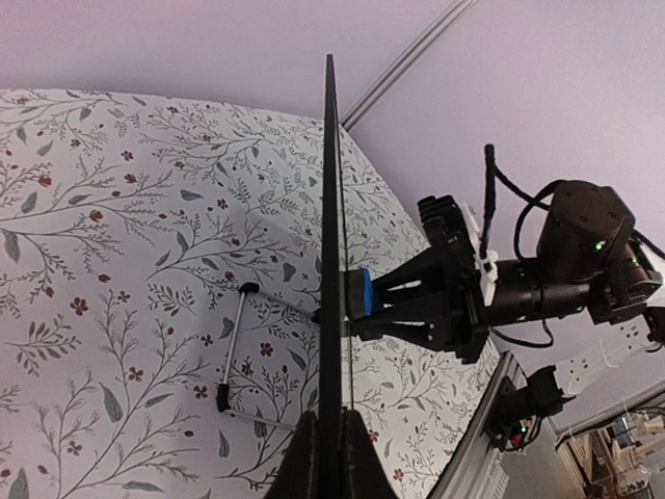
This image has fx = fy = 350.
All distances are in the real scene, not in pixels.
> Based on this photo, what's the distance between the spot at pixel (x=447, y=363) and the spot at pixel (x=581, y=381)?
Approx. 24.2 cm.
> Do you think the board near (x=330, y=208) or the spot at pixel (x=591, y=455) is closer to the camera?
The board near (x=330, y=208).
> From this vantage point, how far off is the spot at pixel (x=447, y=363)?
Approx. 56.9 cm.
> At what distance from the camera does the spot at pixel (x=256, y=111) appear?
Approx. 64.9 cm.
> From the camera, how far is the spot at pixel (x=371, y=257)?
Approx. 60.8 cm.
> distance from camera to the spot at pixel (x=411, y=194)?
Approx. 87.1 cm.
